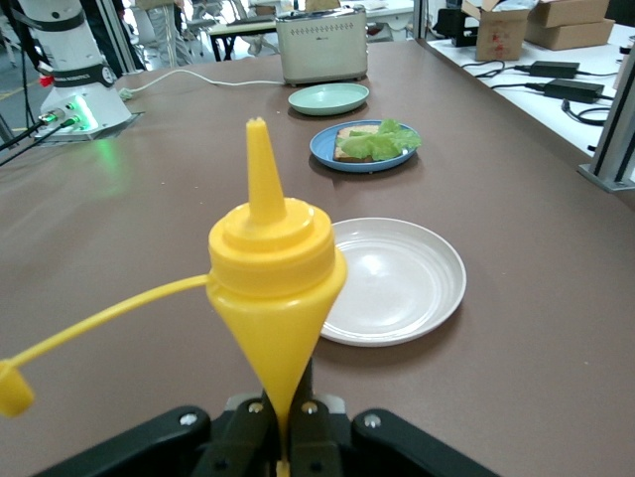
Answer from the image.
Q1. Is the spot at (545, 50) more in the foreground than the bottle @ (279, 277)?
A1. No

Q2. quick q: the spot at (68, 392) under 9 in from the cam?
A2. No

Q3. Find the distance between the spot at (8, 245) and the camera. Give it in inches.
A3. 22.8 in

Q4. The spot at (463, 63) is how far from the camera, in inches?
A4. 46.8 in

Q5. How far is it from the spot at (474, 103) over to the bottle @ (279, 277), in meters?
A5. 0.917 m

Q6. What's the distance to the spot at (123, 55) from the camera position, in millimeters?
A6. 1524 mm

